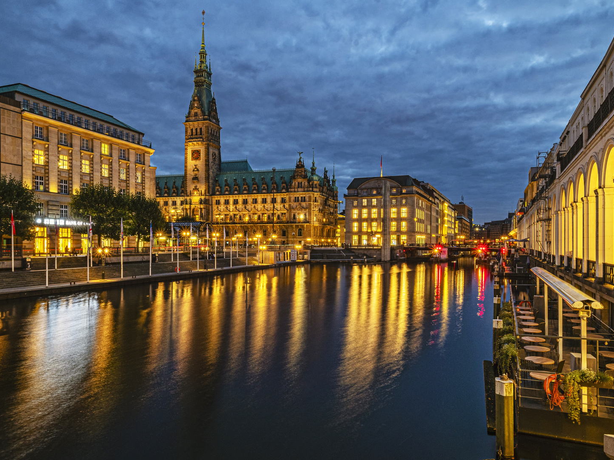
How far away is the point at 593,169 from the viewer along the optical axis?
2308 centimetres

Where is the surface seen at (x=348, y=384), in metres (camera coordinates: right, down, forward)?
(1.64, 6.03, 15.39)

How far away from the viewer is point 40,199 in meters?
63.7

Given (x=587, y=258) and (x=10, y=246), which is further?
(x=10, y=246)

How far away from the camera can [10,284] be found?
38546 mm

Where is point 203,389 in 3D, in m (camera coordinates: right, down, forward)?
(-3.82, 5.92, 14.55)

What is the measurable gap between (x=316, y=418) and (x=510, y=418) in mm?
5602

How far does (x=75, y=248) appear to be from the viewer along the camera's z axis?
6695 centimetres

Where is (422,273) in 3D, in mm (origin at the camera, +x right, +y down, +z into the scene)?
(21783, 8192, 74691)

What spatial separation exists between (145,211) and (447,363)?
61.1 meters

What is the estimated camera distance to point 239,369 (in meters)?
16.8

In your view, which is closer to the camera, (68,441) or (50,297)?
(68,441)

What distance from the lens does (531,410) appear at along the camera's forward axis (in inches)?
449

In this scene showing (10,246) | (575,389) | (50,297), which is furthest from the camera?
(10,246)

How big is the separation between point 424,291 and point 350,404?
116 feet

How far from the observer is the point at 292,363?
17854 millimetres

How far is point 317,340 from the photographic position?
22018 millimetres

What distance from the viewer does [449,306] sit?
35.2 meters

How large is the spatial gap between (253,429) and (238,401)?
2034 mm

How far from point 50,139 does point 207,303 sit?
5252 centimetres

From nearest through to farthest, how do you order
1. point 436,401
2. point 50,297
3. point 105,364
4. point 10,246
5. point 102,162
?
1. point 436,401
2. point 105,364
3. point 50,297
4. point 10,246
5. point 102,162

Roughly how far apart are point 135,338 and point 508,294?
38478mm

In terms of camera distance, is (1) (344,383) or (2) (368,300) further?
(2) (368,300)
